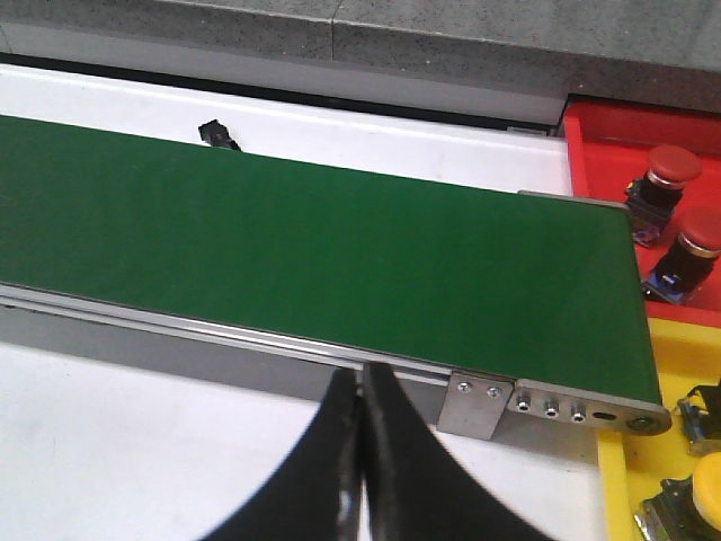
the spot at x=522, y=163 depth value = 52.3 cm
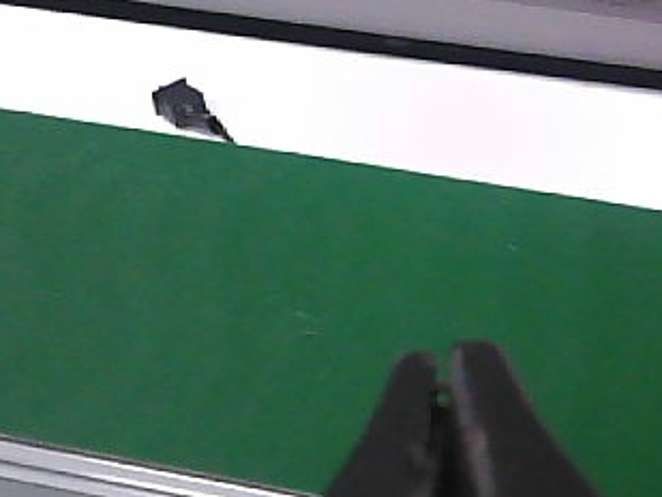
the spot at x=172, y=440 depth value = 33.9 cm
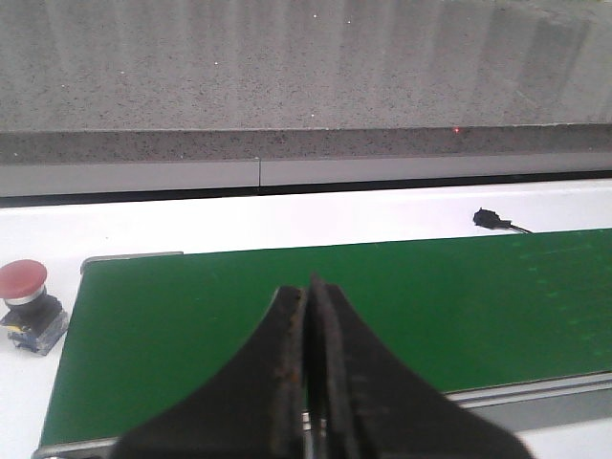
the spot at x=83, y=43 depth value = 67.4 cm
